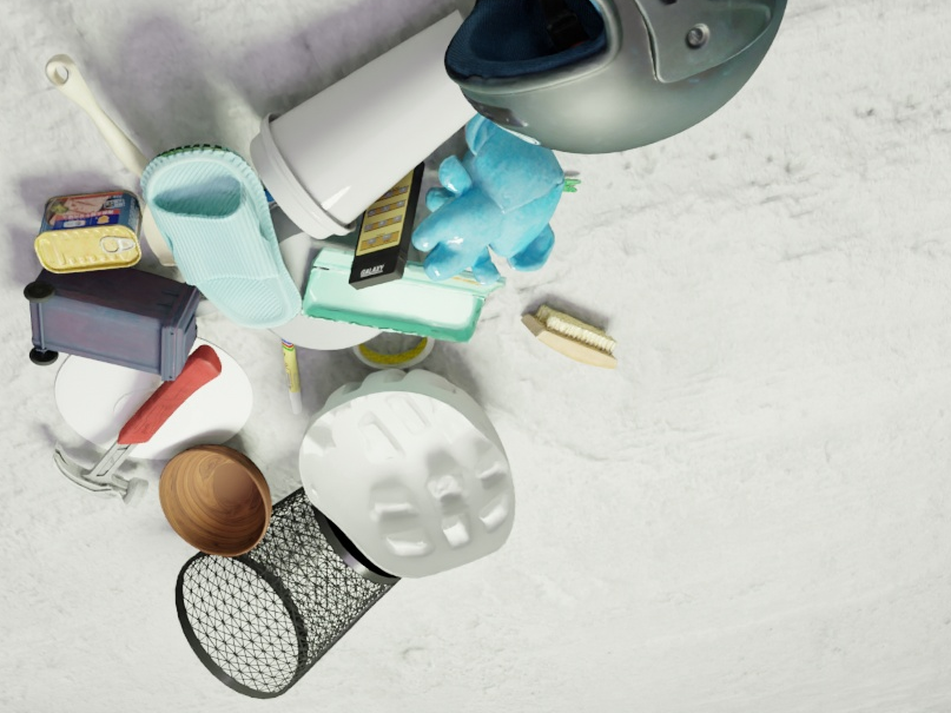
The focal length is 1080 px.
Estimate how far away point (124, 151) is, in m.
0.96
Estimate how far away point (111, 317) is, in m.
1.07
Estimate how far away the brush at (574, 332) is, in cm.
123.9
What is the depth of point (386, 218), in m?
1.01
